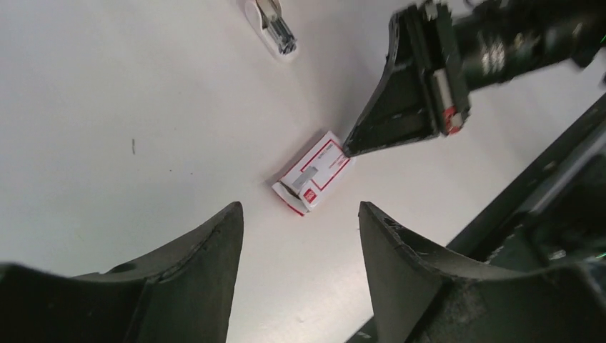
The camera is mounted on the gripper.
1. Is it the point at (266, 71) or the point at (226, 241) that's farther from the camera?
point at (266, 71)
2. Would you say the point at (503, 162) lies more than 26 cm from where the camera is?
Yes.
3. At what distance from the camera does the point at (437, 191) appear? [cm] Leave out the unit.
32.5
